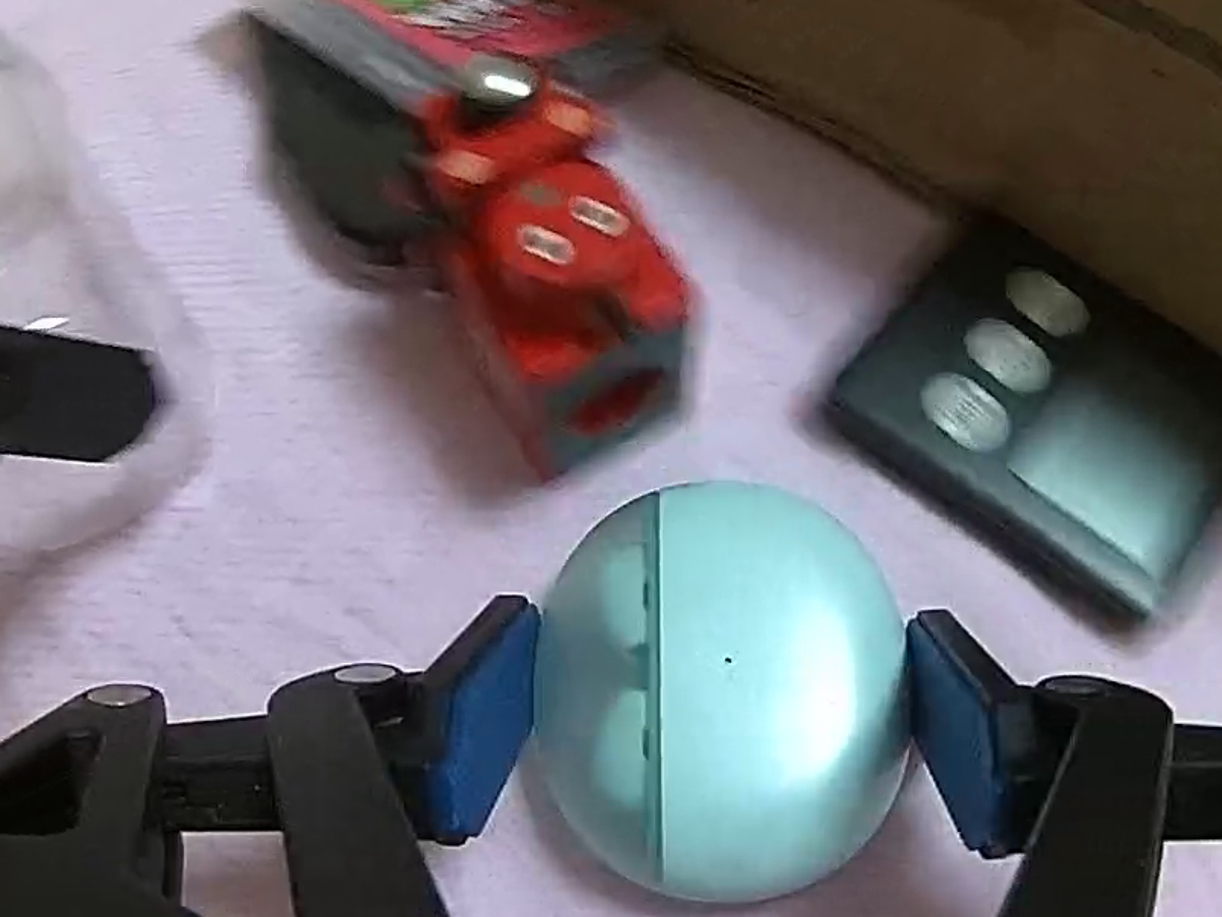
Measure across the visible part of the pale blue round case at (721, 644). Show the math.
Physical size ≈ 5.0 cm
Opposite edges: (721, 481), (721, 901)
Apparent size = 901 − 481 = 420 px
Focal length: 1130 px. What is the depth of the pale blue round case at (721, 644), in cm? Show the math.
Distance = focal length × physical size ÷ apparent size = 1130 × 5.0 ÷ 420 = 13.5 cm
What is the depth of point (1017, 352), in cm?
18.2
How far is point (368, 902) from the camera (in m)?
0.06
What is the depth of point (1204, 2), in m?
0.14
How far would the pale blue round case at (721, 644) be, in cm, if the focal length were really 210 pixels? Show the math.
Distance = focal length × physical size ÷ apparent size = 210 × 5.0 ÷ 420 = 2.5 cm
